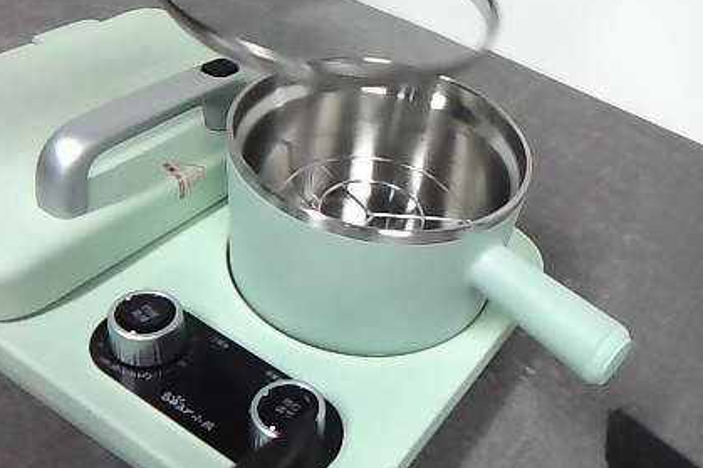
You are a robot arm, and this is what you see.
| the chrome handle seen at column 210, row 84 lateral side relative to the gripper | left |
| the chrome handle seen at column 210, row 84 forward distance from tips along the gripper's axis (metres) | 0.322 |
